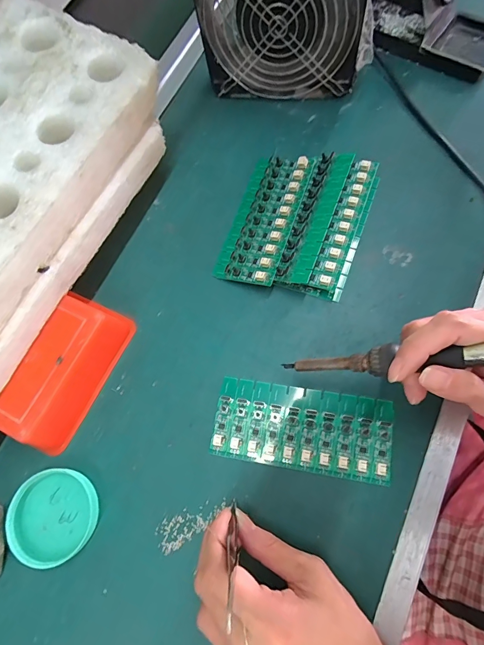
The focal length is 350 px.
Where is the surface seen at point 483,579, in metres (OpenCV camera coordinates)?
(0.225, 0.240, 0.318)

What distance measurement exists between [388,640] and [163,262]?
33.7 cm

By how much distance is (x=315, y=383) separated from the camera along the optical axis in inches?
11.47

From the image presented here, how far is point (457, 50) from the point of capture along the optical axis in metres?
0.380

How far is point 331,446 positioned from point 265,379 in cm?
7.4

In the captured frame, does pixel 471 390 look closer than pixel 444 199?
Yes

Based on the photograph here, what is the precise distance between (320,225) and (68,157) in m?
0.205

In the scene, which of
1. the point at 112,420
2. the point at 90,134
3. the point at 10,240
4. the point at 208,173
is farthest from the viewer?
the point at 208,173

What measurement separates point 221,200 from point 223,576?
1.033ft

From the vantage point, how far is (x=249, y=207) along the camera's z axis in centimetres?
34.5

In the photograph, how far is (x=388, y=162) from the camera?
35.0cm

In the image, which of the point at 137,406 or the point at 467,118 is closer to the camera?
the point at 137,406

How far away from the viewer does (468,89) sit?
0.366 meters

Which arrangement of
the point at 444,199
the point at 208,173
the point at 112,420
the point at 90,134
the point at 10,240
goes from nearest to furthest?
1. the point at 10,240
2. the point at 90,134
3. the point at 112,420
4. the point at 444,199
5. the point at 208,173

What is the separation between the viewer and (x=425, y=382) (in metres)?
0.205

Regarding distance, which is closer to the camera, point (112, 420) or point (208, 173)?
point (112, 420)

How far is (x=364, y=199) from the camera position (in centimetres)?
32.7

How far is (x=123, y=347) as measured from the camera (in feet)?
1.036

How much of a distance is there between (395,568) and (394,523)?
2.9cm

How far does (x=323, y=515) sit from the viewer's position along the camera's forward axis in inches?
10.26

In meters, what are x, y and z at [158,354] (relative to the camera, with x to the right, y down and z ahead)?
(-0.074, 0.029, 0.316)

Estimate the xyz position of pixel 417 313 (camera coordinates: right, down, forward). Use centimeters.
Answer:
(15.0, -0.7, 29.9)

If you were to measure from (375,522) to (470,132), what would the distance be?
0.369m
